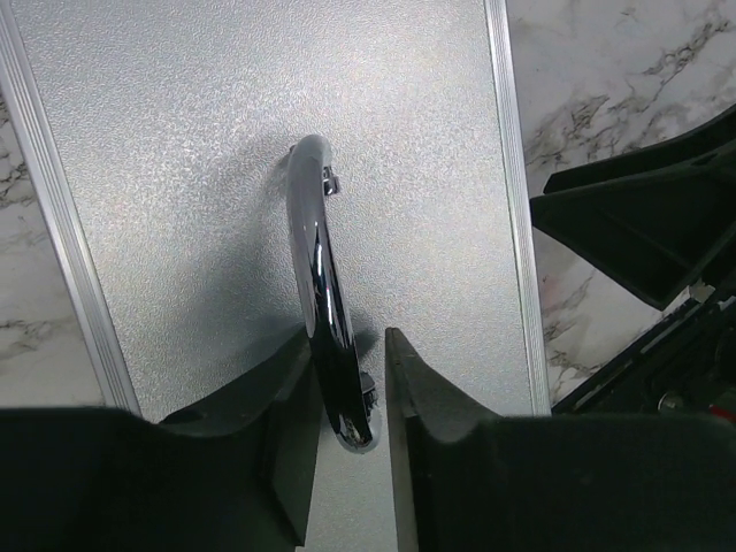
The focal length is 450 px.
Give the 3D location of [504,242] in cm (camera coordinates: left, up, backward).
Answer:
(-5.0, 1.5, -16.8)

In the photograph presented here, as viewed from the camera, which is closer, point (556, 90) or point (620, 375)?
point (556, 90)

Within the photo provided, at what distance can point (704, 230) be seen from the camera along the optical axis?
0.191 meters

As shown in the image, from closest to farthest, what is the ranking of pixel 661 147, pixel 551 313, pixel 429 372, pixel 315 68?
1. pixel 429 372
2. pixel 315 68
3. pixel 661 147
4. pixel 551 313

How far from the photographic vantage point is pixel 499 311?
17.2 cm

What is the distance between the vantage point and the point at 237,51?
0.434 ft

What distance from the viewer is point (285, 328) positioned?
14.9cm

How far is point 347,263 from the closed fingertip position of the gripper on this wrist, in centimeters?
2.5

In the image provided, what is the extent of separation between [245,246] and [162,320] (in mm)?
34

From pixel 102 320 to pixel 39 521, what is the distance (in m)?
0.118

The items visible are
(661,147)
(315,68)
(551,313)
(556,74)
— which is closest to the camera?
(315,68)

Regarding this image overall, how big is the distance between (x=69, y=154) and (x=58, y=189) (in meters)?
0.010

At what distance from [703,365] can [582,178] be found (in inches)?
11.30

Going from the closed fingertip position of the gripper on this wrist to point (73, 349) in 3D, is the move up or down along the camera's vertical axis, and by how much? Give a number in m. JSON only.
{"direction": "down", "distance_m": 0.022}

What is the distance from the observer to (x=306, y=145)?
12.0 centimetres

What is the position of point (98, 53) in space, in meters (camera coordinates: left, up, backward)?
(0.075, 0.063, -0.122)

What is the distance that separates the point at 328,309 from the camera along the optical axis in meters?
0.108

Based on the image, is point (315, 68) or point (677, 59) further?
point (677, 59)

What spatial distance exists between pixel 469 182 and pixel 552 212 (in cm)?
8.9

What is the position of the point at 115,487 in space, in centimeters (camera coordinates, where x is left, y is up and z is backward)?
(1.9, -1.5, -3.3)

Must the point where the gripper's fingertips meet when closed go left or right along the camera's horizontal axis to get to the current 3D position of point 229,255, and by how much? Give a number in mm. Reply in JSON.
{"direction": "left", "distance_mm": 38}

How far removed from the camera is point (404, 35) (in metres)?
0.146

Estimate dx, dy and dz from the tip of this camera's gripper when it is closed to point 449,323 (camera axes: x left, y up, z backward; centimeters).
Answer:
(-3.5, 0.3, -1.7)

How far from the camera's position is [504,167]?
0.163m

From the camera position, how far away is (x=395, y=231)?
0.155 meters

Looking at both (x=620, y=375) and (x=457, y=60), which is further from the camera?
(x=620, y=375)

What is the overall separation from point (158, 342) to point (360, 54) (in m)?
0.110
